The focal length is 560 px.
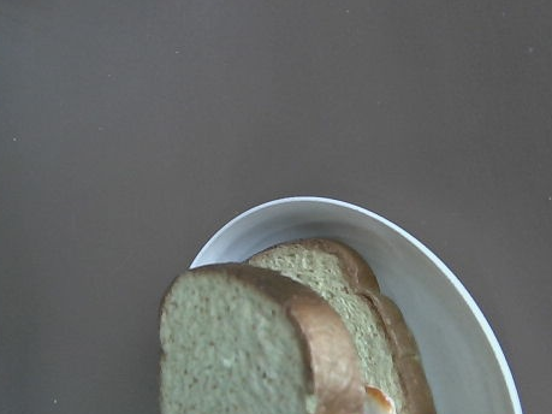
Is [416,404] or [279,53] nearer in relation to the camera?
[416,404]

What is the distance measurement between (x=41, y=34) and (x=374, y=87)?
0.34 meters

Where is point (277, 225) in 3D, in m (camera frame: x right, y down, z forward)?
(0.001, 0.009, 0.280)

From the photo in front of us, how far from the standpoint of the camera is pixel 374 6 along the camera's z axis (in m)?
0.27

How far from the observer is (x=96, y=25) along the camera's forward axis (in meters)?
0.42

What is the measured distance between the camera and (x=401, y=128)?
0.26 m

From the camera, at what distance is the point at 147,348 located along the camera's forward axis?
37.5 cm

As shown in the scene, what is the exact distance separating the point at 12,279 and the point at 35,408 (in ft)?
0.38

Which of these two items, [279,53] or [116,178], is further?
[116,178]

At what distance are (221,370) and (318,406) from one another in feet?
0.12

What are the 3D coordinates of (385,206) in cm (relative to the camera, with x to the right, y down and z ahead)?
(5.1, 0.0, 26.0)

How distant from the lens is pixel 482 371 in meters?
0.21

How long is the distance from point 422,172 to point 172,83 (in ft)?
0.61

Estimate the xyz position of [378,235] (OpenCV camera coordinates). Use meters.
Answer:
(0.045, 0.012, 0.243)

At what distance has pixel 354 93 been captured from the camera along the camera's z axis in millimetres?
273

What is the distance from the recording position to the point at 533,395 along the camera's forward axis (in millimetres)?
216

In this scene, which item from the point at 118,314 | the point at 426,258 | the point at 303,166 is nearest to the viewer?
the point at 426,258

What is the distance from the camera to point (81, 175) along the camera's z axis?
43.1 centimetres

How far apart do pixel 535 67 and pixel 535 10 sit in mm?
23

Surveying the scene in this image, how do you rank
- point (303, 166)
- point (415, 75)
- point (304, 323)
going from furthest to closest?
1. point (303, 166)
2. point (415, 75)
3. point (304, 323)

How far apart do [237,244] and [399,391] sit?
11.1 cm

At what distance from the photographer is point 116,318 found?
1.307ft

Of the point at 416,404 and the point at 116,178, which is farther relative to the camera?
the point at 116,178
